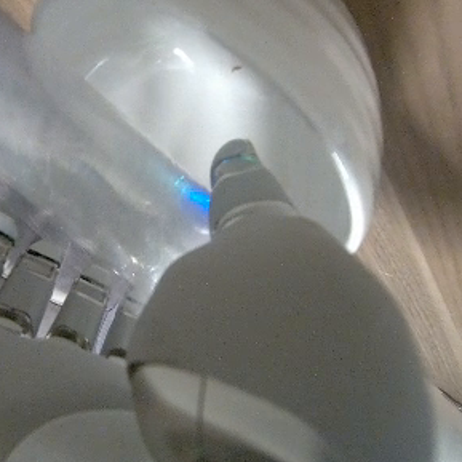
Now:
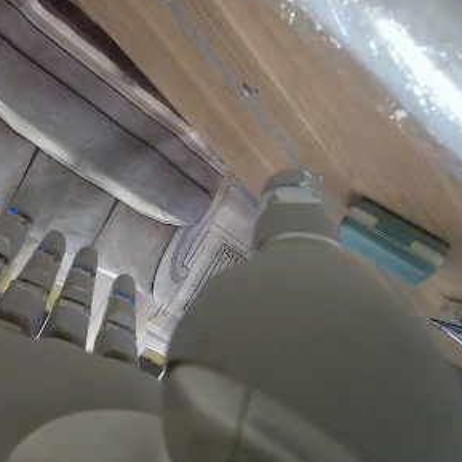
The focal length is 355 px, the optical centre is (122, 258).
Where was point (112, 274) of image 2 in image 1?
hidden
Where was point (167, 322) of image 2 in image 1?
hidden
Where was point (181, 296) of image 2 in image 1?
hidden
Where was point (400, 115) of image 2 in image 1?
hidden
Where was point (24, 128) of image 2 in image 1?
out of view
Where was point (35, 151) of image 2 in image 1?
out of view
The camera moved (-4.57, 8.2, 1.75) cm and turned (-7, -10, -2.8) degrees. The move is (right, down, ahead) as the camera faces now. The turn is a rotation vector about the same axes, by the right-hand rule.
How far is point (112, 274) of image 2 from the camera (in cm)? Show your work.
In image 1: hidden, so can't triangulate
Estimated depth ≈ 81.6 cm
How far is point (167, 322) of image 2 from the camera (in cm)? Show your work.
In image 1: hidden, so can't triangulate
Estimated depth ≈ 92.0 cm
